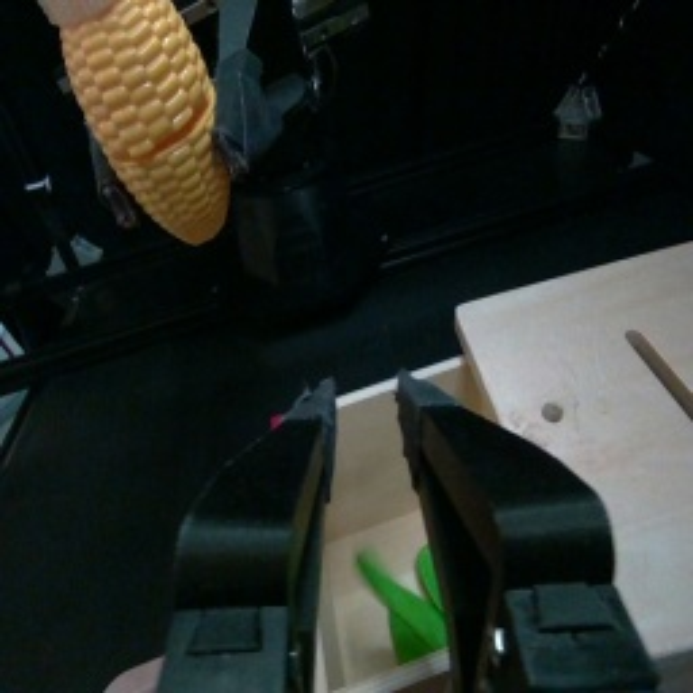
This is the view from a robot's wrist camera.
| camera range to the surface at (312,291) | 48 centimeters |
